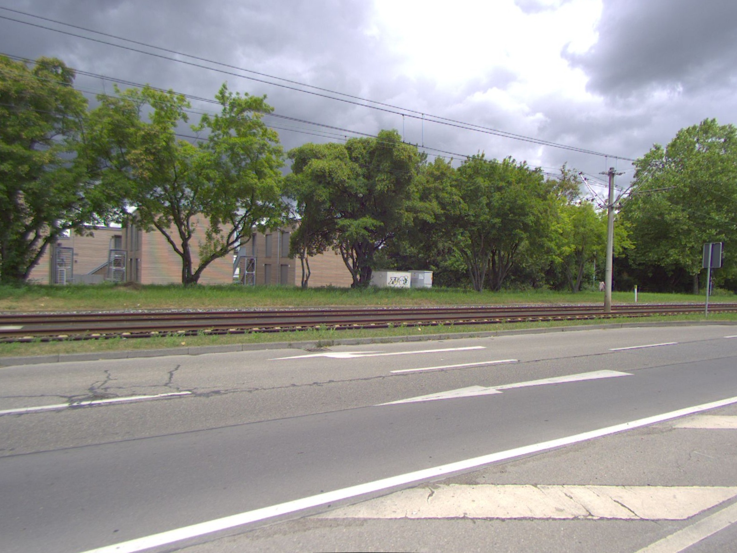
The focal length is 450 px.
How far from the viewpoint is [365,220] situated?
21015 millimetres

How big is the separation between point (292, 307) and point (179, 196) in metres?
7.20

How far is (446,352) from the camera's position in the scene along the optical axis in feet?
29.4

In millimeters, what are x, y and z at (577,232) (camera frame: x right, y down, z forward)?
(15054, -3035, 32707)

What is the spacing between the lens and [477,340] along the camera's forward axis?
10.7 metres

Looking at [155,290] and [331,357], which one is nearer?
[331,357]

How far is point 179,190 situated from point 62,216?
4.86 meters

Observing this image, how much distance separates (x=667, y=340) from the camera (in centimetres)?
1150

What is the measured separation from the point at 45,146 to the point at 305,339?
1194 cm

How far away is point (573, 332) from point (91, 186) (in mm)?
17101

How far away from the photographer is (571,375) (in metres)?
7.09

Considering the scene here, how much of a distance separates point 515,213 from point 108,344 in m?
23.5

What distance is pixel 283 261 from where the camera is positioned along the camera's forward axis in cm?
4185

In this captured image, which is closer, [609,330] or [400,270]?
[609,330]

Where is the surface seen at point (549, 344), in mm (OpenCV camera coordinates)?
(4203, 1519, 10529)

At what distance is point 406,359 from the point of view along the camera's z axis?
8.17m

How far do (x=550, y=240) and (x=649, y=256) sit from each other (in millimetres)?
24526

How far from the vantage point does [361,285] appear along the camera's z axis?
23.7 meters

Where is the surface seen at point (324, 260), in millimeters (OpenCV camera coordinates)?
(-4019, -1369, 41343)

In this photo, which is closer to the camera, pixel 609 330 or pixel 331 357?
pixel 331 357

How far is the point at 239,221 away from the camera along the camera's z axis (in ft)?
75.1

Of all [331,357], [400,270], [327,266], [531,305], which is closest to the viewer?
[331,357]

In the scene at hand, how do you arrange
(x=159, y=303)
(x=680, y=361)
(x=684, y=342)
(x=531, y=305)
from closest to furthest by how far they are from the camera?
1. (x=680, y=361)
2. (x=684, y=342)
3. (x=159, y=303)
4. (x=531, y=305)
